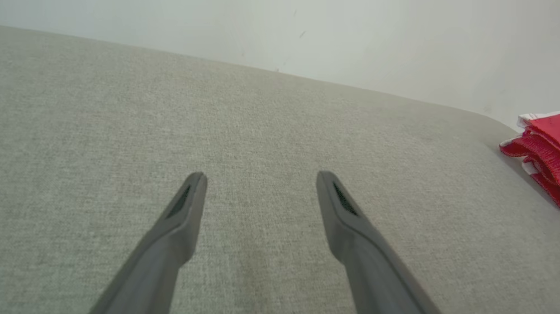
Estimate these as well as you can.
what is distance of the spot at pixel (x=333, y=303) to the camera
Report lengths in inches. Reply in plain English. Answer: Maybe 5.4 inches.
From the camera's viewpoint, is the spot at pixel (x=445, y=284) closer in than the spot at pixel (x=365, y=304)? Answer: No.
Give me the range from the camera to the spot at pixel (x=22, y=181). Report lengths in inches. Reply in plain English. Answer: It's 4.8 inches away.
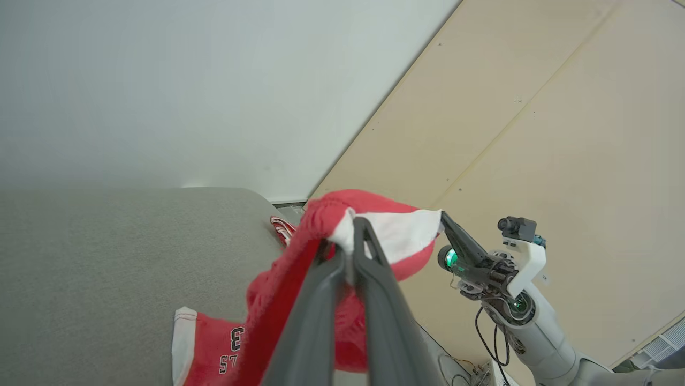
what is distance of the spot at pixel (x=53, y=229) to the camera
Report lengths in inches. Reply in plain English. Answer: Maybe 12.4 inches.
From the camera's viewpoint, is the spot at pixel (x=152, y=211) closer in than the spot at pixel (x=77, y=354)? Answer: No.
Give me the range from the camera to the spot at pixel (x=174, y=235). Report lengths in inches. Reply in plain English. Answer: It's 17.2 inches away.
